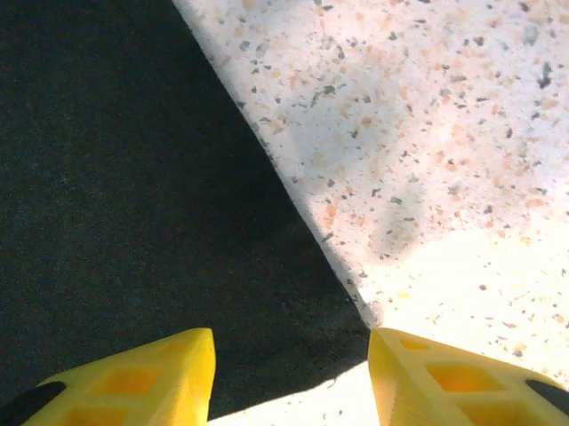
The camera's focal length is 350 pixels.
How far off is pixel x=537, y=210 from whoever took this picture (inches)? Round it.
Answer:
4
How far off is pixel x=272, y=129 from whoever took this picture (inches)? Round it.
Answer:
4
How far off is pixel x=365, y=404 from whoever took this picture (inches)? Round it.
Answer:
5
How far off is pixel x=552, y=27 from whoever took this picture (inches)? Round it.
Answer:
4
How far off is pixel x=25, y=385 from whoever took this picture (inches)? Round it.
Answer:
6
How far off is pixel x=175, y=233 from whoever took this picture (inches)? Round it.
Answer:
5
